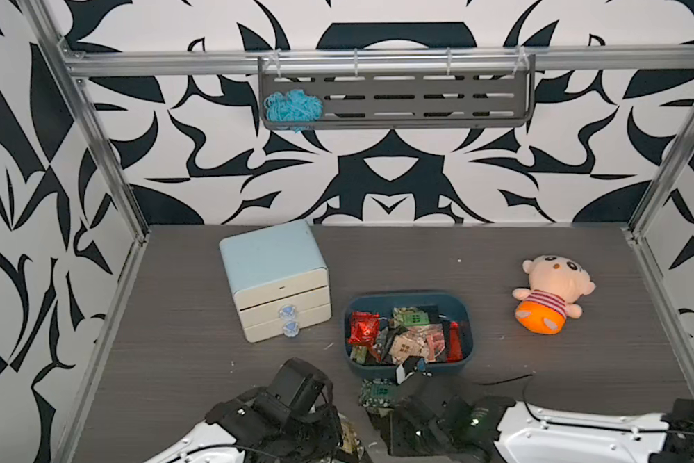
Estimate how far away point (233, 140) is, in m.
1.087
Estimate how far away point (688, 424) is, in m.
0.472
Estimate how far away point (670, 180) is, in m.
1.135
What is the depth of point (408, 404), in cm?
67.4
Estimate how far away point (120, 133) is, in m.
1.068
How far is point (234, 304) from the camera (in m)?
0.930
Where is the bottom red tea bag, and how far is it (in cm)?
(454, 355), 99.7 cm
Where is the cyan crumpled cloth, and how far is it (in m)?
(292, 109), 0.921 m
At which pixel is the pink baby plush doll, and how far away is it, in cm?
(557, 283), 102.5 cm
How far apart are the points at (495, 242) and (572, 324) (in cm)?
30.0
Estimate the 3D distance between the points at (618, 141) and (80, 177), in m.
1.088
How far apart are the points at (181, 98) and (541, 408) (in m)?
0.853
